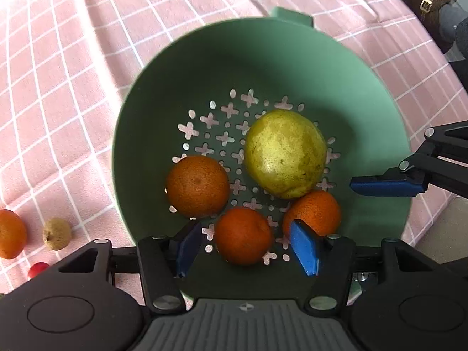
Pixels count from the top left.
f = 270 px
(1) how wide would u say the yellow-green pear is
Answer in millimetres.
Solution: 61 mm
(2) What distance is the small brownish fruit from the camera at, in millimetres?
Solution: 166 mm
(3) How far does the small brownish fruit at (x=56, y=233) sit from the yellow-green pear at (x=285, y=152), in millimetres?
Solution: 187 mm
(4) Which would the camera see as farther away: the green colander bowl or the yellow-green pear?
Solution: The green colander bowl
